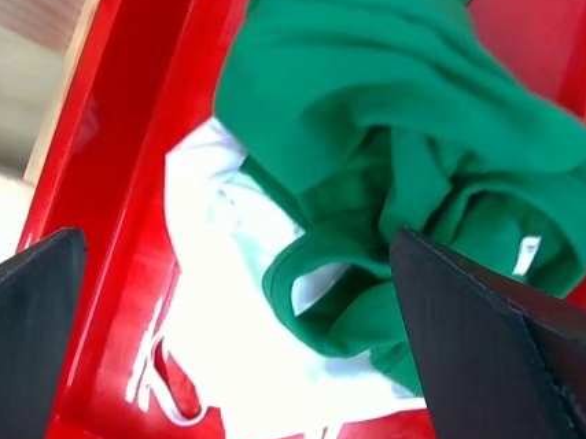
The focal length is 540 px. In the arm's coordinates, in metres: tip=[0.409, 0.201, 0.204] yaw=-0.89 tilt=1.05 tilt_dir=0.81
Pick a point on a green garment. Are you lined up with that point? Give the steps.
Green garment: pixel (379, 121)
Spot straight below the gripper: (291, 250)
Offset right in the picture ≈ 0.043 m
Offset up in the picture ≈ 0.051 m
Picture right, in the arm's axes = (cos(yaw), sin(yaw)) = (cos(-0.89), sin(-0.89)) = (0.629, -0.777)
Picture up, in the arm's axes = (-sin(yaw), cos(yaw)) = (0.777, 0.629)
Move = offset right · picture right + offset up · picture up = 0.043 · (0.629, -0.777) + 0.051 · (0.777, 0.629) = (0.067, -0.001) m
Goal = tip + move = (0.409, 0.201) + (0.067, -0.001) = (0.476, 0.200) m
Length of the move = √(0.067² + (-0.001)²) = 0.067 m
Lined up (within 0.02 m)? 0.067 ≥ 0.02, so no
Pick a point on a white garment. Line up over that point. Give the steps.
White garment: pixel (272, 388)
Spot straight below the gripper: (291, 250)
Offset right in the picture ≈ -0.018 m
Offset up in the picture ≈ -0.075 m
Picture right, in the arm's axes = (cos(yaw), sin(yaw)) = (cos(-0.89), sin(-0.89)) = (0.629, -0.777)
Picture up, in the arm's axes = (-sin(yaw), cos(yaw)) = (0.777, 0.629)
Move = offset right · picture right + offset up · picture up = -0.018 · (0.629, -0.777) + (-0.075) · (0.777, 0.629) = (-0.070, -0.033) m
Goal = tip + move = (0.409, 0.201) + (-0.070, -0.033) = (0.339, 0.168) m
Length of the move = √((-0.070)² + (-0.033)²) = 0.077 m
Lined up before the move (within 0.02 m)? 0.077 ≥ 0.02, so no
